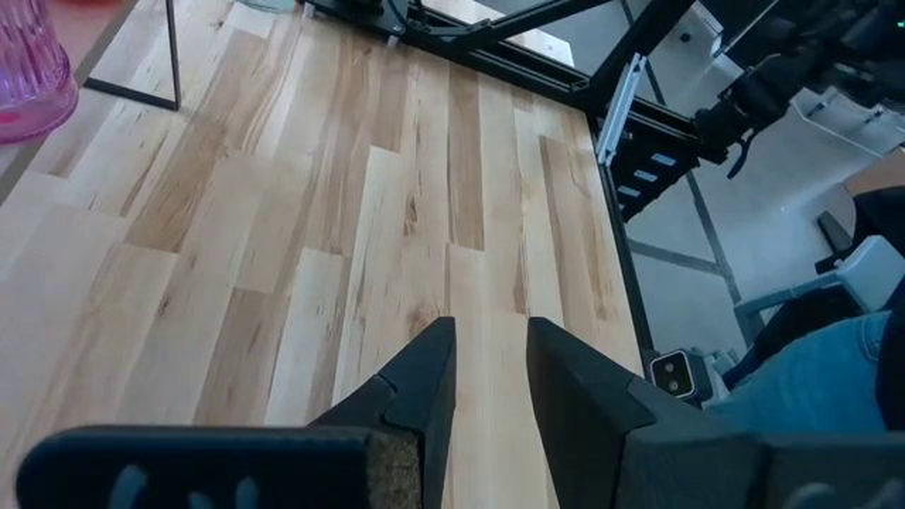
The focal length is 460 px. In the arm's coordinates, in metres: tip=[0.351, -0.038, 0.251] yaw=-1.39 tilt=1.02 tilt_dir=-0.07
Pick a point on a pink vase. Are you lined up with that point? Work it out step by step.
Pink vase: at (38, 91)
Spot straight below the gripper: (326, 499)
Offset right in the image ≈ -0.174 m
Offset up in the image ≈ 0.127 m
Image right, in the arm's axes = (cos(yaw), sin(yaw)) = (cos(-1.39), sin(-1.39)) = (0.180, -0.984)
Image up, in the arm's axes = (-sin(yaw), cos(yaw)) = (0.984, 0.180)
Move = offset right * image right + offset up * image up = -0.174 * (0.180, -0.984) + 0.127 * (0.984, 0.180) = (0.094, 0.194) m
Goal = tip + move = (0.351, -0.038) + (0.094, 0.194) = (0.445, 0.156) m
Distance to move = sqrt(0.094^2 + 0.194^2) = 0.216 m
Lined up (within 0.02 m)? 0.216 >= 0.02, so no
